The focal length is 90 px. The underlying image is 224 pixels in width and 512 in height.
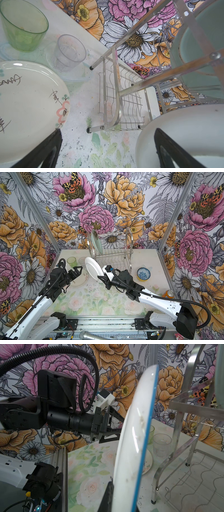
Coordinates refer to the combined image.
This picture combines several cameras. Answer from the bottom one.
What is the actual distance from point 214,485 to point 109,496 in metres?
0.467

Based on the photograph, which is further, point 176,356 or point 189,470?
point 176,356

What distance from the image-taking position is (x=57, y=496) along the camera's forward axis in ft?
1.213

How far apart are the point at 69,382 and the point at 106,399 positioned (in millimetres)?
106

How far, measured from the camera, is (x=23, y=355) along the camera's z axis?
0.158 meters

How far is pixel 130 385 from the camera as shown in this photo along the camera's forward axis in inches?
26.63

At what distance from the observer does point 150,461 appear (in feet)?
1.413

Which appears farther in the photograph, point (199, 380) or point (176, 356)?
point (176, 356)

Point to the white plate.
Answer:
(135,431)

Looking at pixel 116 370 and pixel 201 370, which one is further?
pixel 116 370

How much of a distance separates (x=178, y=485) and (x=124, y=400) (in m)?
0.564

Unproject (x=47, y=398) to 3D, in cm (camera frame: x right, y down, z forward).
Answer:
(-13.9, -6.0, 21.7)

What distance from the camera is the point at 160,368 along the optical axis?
0.638m

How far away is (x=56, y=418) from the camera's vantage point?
23.1 centimetres

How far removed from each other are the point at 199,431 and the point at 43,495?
1.866 feet

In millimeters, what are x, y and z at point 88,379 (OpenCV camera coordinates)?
(-131, -260, 568)

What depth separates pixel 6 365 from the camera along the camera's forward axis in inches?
6.40

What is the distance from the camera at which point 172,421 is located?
2.172ft
